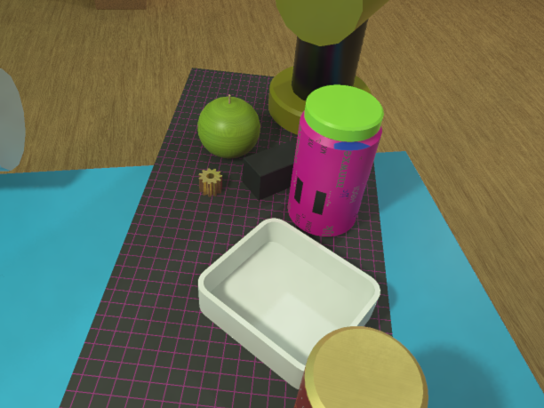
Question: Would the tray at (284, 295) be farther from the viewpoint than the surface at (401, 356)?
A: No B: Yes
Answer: B: Yes

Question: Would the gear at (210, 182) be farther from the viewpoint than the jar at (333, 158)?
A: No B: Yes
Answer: B: Yes

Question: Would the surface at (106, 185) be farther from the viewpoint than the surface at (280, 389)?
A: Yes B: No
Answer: A: Yes

